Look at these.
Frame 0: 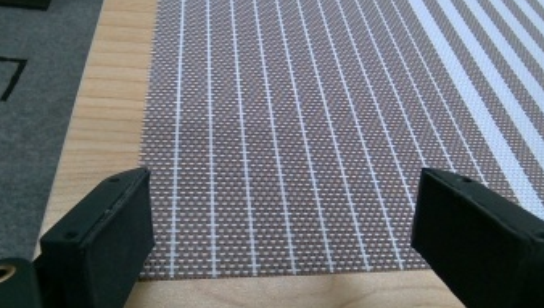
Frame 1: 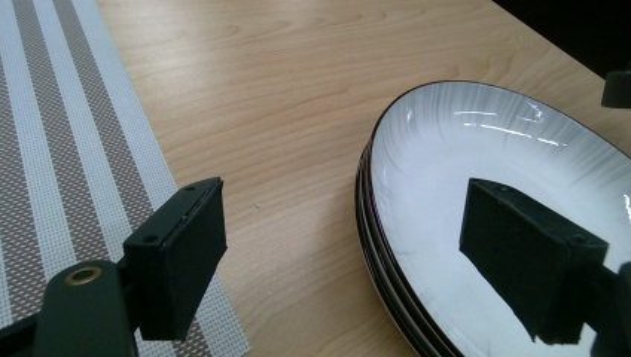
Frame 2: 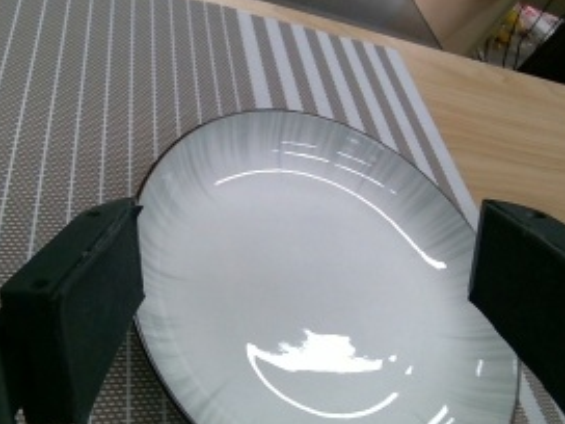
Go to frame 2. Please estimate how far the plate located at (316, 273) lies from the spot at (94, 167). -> approx 118 mm
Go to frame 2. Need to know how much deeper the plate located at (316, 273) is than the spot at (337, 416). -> Around 37 mm deeper.
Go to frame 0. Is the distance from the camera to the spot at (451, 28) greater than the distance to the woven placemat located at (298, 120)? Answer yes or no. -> Yes.
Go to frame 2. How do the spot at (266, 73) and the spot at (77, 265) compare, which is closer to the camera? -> The spot at (77, 265) sits closer.
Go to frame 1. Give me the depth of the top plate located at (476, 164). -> The top plate located at (476, 164) sits about 208 mm away.
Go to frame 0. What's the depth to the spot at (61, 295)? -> About 61 mm.
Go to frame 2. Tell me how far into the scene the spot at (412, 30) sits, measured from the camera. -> Roughly 2006 mm.
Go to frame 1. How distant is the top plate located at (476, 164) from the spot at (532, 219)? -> ~147 mm
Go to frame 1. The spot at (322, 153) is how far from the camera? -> Looks like 204 mm.
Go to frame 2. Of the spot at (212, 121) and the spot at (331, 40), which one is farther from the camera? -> Probably the spot at (331, 40).
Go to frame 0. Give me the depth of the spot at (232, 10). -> It's 185 mm away.
